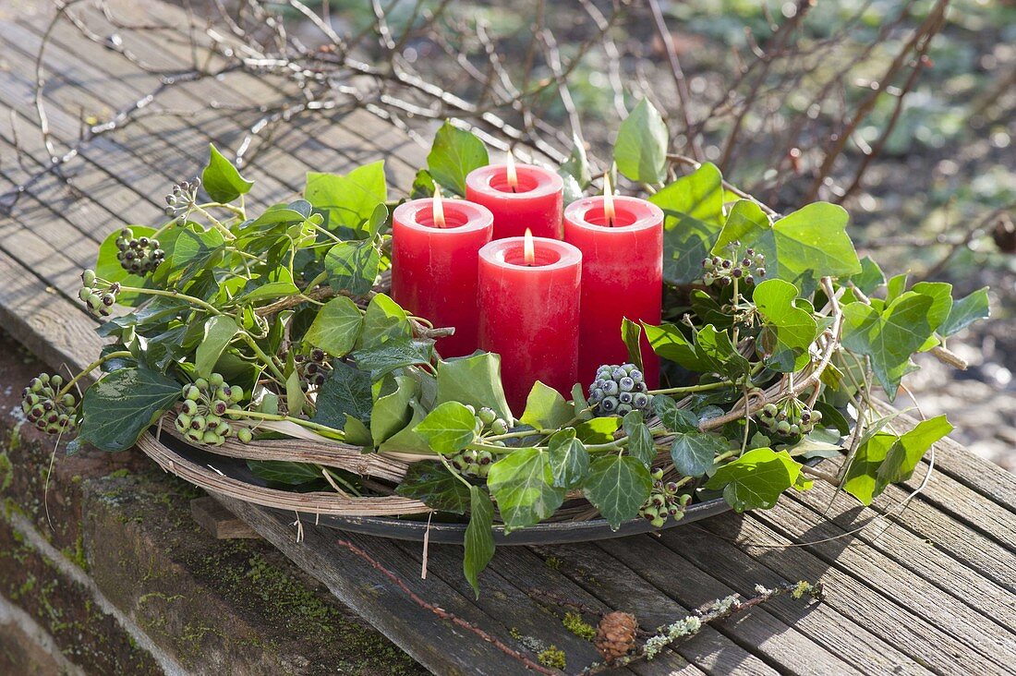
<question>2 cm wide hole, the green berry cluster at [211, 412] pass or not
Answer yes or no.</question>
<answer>No</answer>
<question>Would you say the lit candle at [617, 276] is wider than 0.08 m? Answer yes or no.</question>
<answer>No</answer>
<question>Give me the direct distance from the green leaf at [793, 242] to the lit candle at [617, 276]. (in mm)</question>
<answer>The distance is about 131 mm.</answer>
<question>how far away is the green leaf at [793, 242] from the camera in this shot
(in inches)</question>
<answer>Approximately 45.4 in.</answer>
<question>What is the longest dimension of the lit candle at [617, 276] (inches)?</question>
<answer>Estimated 5.1 in.</answer>
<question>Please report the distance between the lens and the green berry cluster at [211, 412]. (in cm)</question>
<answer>Depth: 102.9 cm.</answer>
